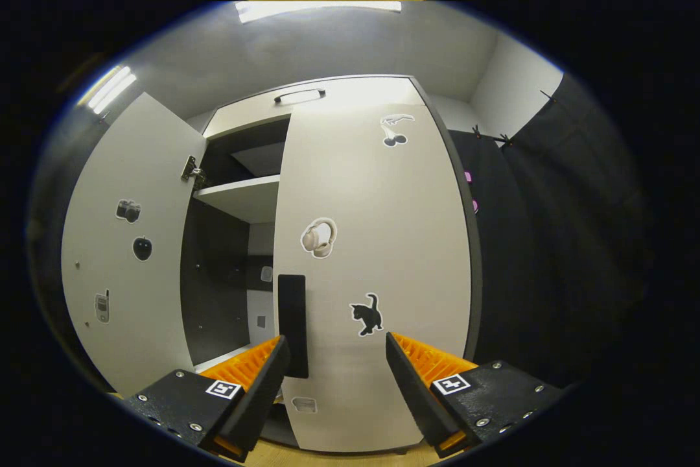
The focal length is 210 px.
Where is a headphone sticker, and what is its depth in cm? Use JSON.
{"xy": [319, 235], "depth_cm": 25.3}
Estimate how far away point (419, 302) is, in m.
0.215
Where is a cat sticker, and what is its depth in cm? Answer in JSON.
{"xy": [365, 313], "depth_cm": 22.3}
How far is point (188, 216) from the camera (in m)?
0.354
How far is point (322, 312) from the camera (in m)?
0.231
